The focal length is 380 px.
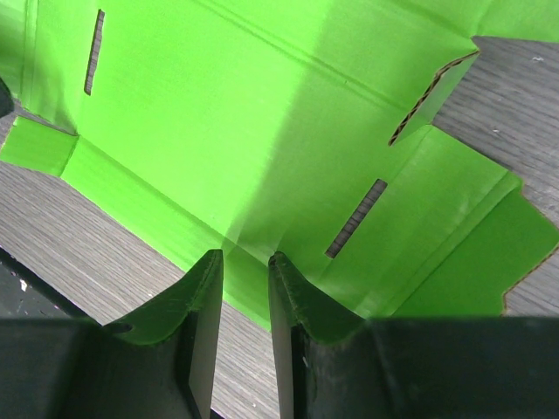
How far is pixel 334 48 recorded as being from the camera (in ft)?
0.37

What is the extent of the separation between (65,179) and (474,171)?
0.555 ft

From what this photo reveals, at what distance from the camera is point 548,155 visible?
106 mm

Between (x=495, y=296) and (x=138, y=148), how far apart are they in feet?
0.45

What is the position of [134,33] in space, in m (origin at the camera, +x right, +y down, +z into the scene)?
(-0.054, -0.066, 0.138)

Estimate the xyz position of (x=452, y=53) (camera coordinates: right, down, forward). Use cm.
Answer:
(4.6, -4.2, 10.4)

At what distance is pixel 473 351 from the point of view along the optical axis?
34 millimetres

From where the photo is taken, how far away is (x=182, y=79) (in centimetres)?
13.7

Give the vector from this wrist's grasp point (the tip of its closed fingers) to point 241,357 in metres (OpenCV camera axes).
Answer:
(-0.004, 0.051, 0.030)

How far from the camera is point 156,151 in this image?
15.3 cm

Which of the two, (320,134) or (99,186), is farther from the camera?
(99,186)

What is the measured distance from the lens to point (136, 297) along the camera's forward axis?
193mm

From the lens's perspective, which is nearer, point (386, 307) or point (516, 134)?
point (516, 134)

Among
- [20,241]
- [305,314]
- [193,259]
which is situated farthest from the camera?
[20,241]

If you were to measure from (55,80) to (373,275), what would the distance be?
156 millimetres

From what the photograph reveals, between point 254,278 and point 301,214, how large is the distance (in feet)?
0.12

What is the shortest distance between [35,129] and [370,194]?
137 millimetres

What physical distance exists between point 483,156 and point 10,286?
0.28 meters

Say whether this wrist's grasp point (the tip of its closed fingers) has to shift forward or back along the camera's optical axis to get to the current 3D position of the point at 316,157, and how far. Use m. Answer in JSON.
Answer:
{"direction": "back", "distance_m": 0.021}

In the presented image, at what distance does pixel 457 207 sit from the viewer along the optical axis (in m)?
0.12

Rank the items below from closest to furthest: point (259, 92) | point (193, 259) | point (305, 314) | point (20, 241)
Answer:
point (305, 314)
point (259, 92)
point (193, 259)
point (20, 241)

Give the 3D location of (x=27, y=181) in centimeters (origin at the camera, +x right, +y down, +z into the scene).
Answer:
(-13.7, -1.6, 19.5)

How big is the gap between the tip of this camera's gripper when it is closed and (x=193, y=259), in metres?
0.03

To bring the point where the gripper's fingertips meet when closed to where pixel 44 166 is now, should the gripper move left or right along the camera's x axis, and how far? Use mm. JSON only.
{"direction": "left", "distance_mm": 92}

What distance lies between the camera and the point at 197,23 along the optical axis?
0.417ft

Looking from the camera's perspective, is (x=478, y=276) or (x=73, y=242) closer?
(x=478, y=276)

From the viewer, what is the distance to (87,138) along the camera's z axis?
16.5cm
